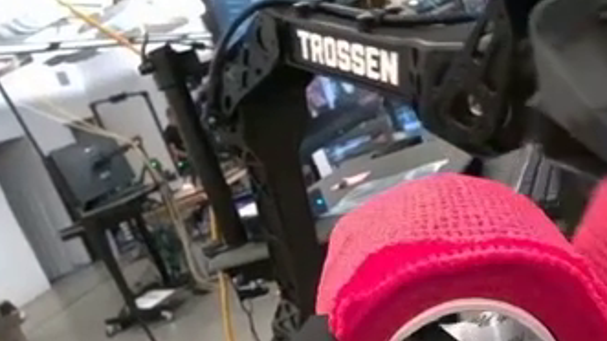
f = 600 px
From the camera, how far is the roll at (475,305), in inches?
3.7
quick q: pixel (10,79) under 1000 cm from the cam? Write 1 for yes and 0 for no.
1
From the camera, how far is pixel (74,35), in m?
5.288
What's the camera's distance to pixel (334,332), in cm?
9.0
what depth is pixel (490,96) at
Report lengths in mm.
276
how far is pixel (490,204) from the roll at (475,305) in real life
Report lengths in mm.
26
